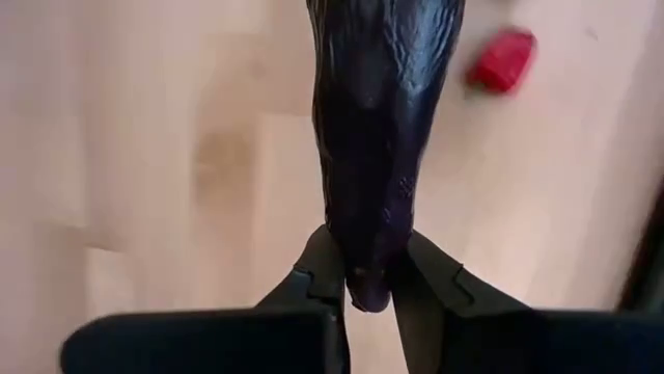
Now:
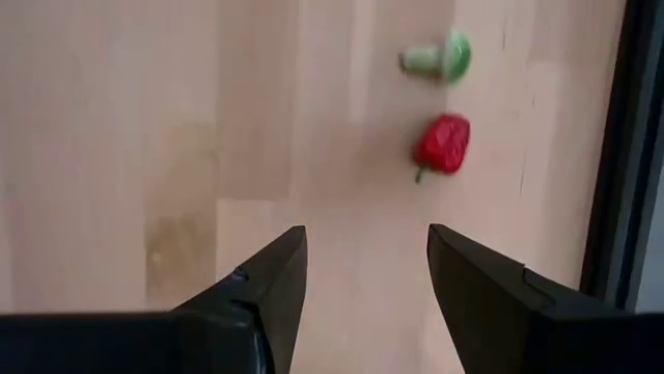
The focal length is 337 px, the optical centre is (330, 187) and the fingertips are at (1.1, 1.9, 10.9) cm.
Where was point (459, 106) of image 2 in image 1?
[527, 18]
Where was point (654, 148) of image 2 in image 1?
out of view
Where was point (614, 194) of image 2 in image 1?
out of view
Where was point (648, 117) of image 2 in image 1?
out of view
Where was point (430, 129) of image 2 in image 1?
[488, 45]
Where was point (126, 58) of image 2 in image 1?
out of view
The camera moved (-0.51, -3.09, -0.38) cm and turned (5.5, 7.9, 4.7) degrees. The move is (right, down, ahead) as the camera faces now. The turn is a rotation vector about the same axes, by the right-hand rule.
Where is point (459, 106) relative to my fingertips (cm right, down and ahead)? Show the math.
Same point in image 1: (527, 18)
Lens distortion: small
Without the rotation = (527, 18) rotated by (-5.5, -7.9, -4.7) degrees = (451, 54)
Disparity in y = 54 - 106 = -52 px
Pixels from centre = 54 - 187 = -133 px
Depth = (focal length × move down - pixels from centre × move ahead) / disparity = (337 × (-3.09) - (-133) × (-0.38)) / (-52) = (-1041.33 - 50.54) / (-52) = -1091.87 / (-52) = 21.0 cm
Right of the camera = (x - centre x) × depth / focal length = (459 - 330) × 21.0 / 337 = 8.0 cm
Down from the camera = (y - centre y) × depth / focal length = (106 - 187) × 21.0 / 337 = -5.0 cm
Offset = (right, down, depth) - fingertips = (8.0, -5.0, 21.0) - (1.1, 1.9, 10.9) = (6.9, -6.9, 10.1) cm
Is that point where the fingertips would close? no
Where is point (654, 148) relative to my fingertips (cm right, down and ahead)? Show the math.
Same point in image 1: out of view, so can't triangulate
Depth by eye ≈ 18.9 cm
Right of the camera ≈ 18.4 cm
Down from the camera ≈ -2.2 cm
Offset = (right, down, depth) - fingertips = (18.4, -2.2, 18.9) - (1.1, 1.9, 10.9) = (17.3, -4.1, 8.0) cm
Is that point where the fingertips would close? no
